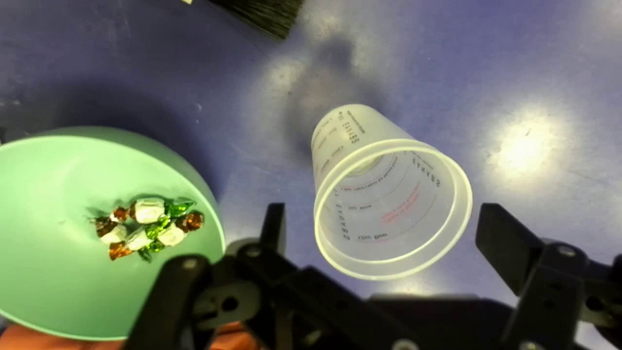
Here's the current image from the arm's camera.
more distant of the spot at (320,316) / the spot at (213,147): the spot at (213,147)
estimated depth of the spot at (240,253): 11 cm
real distance the spot at (462,142) to the spot at (213,147): 21 cm
the spot at (62,171) vs the spot at (462,142) nearer: the spot at (62,171)
